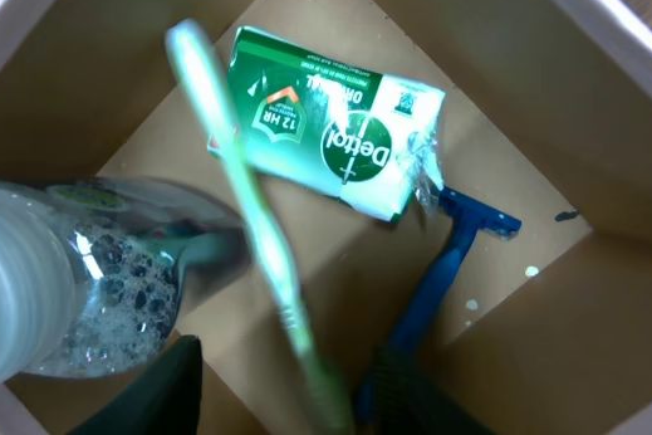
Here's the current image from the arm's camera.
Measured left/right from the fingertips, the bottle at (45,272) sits 0.05 metres to the left.
